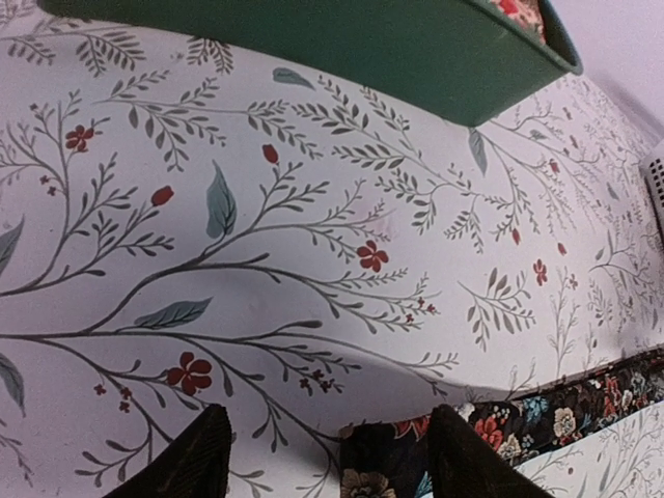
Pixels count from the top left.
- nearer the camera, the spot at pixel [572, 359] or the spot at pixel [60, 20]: the spot at pixel [60, 20]
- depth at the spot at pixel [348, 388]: 13.5 centimeters
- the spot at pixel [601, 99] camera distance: 38.0 centimeters
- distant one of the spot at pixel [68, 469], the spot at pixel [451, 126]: the spot at pixel [451, 126]
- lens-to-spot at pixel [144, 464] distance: 9.8 centimeters
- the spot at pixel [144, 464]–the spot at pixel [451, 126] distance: 23.4 centimeters
